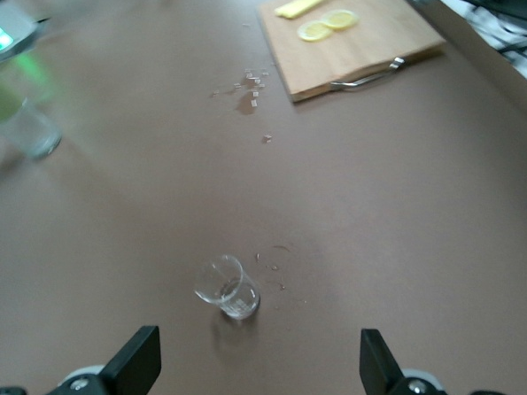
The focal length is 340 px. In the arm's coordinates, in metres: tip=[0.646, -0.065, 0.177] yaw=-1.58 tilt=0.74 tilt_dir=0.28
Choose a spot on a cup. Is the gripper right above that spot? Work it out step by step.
Cup: pixel (223, 284)
Going straight down, the gripper lands at: (324, 381)
Offset right in the picture ≈ -0.105 m
Offset up in the picture ≈ 0.103 m
Picture right, in the arm's axes = (cos(yaw), sin(yaw)) = (cos(-1.58), sin(-1.58)) = (-0.009, -1.000)
Picture up, in the arm's axes = (-sin(yaw), cos(yaw)) = (1.000, -0.009)
Move = offset right * picture right + offset up * picture up = -0.105 * (-0.009, -1.000) + 0.103 * (1.000, -0.009) = (0.104, 0.104) m
New position = tip + move = (0.646, -0.065) + (0.104, 0.104) = (0.750, 0.039) m
Length of the move = sqrt(0.104^2 + 0.104^2) = 0.147 m
Lined up (within 0.02 m)? 0.147 >= 0.02, so no
